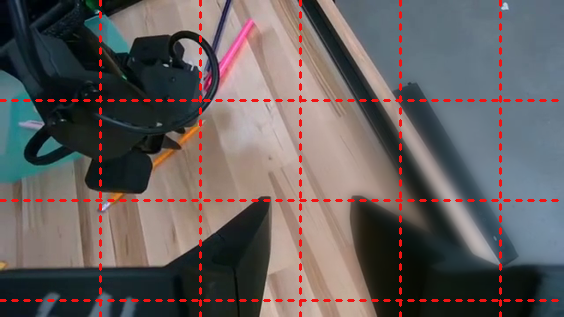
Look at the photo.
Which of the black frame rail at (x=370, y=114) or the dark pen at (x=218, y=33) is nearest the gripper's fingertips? the black frame rail
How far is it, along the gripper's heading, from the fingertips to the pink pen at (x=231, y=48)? about 36.7 cm
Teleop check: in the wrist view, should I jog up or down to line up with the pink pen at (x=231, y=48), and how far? up by 6.0 cm
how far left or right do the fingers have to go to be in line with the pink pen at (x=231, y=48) left by 9.6 cm
